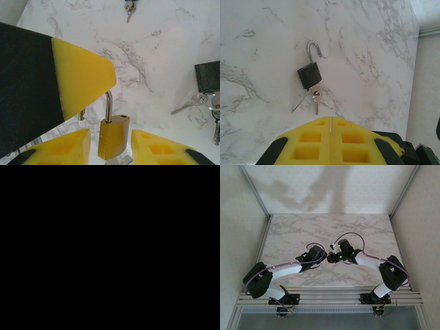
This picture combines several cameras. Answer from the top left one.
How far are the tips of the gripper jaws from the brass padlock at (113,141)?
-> 0.004 m.
